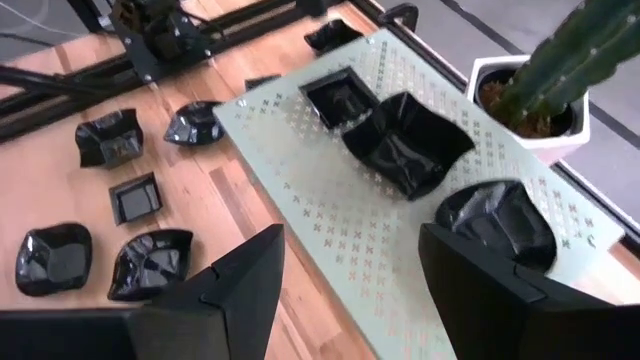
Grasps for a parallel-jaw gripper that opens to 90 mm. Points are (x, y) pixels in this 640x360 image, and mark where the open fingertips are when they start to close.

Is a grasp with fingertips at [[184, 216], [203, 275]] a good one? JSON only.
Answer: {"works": false, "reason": "slips"}

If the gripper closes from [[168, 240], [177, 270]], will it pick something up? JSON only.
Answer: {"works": false, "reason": "too_narrow"}

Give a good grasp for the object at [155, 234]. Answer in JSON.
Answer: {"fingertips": [[162, 227], [184, 285]]}

